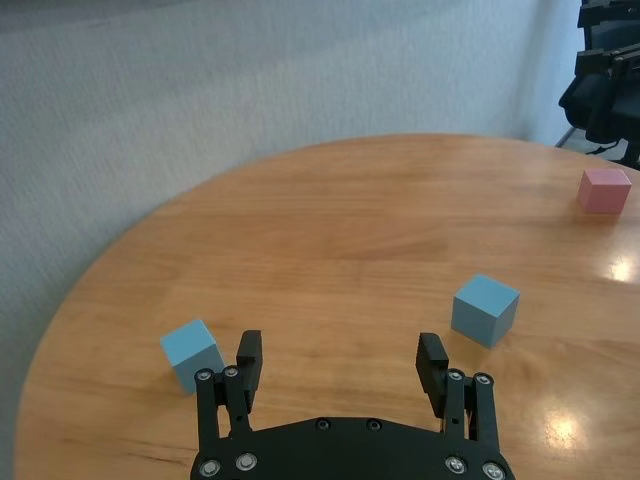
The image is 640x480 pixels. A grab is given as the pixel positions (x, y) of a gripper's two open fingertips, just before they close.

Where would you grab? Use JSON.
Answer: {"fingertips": [[424, 306], [550, 328]]}

